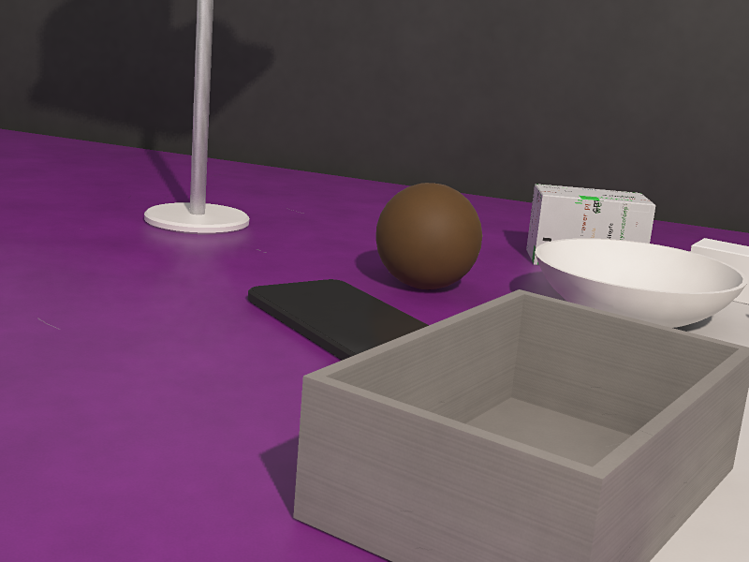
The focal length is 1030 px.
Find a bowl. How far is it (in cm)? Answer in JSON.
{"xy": [639, 273], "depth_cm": 73.1}
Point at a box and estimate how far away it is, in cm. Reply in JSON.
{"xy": [587, 215], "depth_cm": 78.7}
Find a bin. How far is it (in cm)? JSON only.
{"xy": [533, 397], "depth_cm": 50.8}
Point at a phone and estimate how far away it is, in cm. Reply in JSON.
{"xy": [334, 315], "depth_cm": 60.7}
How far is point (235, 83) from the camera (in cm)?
115.1
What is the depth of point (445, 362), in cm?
44.8
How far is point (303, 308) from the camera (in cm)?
61.5
